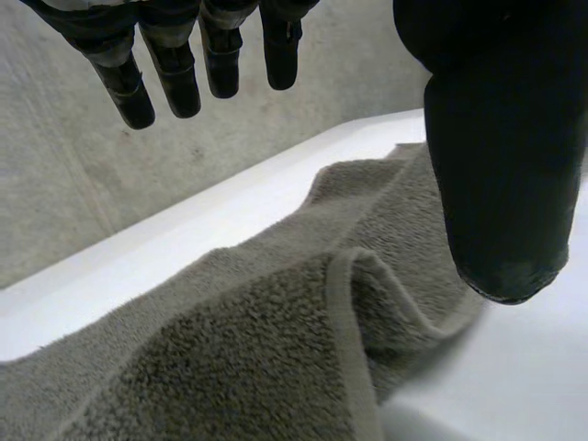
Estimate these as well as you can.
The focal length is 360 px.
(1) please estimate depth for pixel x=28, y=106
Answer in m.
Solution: Depth: 0.541 meters.
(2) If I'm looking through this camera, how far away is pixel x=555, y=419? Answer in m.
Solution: The depth is 0.142 meters.
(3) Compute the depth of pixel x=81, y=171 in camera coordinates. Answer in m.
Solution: About 0.594 meters from the camera.
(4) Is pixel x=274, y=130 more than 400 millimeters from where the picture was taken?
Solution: yes
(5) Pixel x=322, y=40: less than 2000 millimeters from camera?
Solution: yes
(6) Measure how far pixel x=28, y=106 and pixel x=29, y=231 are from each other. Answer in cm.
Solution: Straight line: 19.0 centimeters.
